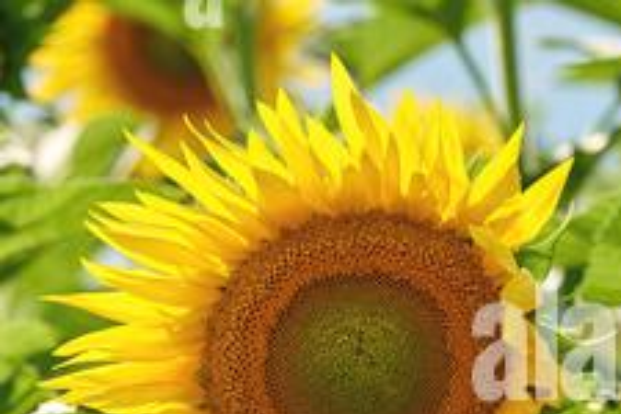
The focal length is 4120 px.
Please tell me the depth of the sunflower head at pixel <321, 354> as seen from the camera. 1.69 meters
What's the distance from my viewpoint to the green sunflower center at pixel <360, 362>? 1.68 meters
